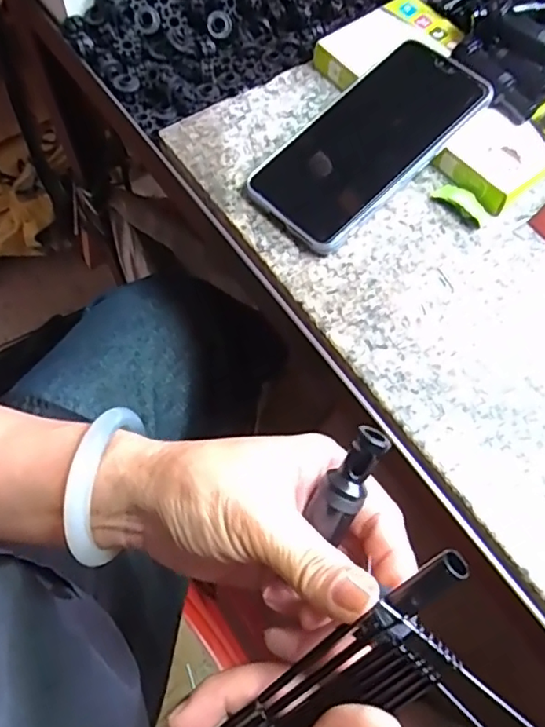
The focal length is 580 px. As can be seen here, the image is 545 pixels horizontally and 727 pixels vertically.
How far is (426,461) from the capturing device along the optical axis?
298mm

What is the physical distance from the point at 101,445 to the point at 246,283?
650 mm

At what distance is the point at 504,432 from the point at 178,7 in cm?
39.2

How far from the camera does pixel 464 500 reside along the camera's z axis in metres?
0.29

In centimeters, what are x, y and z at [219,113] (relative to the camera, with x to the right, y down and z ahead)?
(-3.7, -17.5, 40.3)

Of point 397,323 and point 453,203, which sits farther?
point 453,203

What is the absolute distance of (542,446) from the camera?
0.30m

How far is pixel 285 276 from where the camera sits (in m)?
0.34

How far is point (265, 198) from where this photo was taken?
35.7cm

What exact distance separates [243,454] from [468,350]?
16.0cm

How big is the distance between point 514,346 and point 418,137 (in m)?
0.14

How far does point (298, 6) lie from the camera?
461 millimetres

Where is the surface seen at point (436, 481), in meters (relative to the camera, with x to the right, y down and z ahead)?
(0.085, 0.061, 0.297)

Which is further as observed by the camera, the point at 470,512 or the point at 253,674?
the point at 470,512

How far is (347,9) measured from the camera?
0.45 metres

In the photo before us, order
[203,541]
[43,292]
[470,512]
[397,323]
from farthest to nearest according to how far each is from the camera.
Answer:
[43,292], [397,323], [470,512], [203,541]

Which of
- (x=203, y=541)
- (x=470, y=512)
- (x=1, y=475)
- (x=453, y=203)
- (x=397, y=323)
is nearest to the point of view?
(x=203, y=541)

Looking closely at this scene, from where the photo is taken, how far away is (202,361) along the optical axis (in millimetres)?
482

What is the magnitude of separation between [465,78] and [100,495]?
33.9 centimetres

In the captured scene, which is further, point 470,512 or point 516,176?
point 516,176

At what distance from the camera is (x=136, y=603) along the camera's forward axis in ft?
1.37

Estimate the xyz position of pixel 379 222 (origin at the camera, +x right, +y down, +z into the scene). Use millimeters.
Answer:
(68, -89, 363)

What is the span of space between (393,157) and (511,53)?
11.4cm
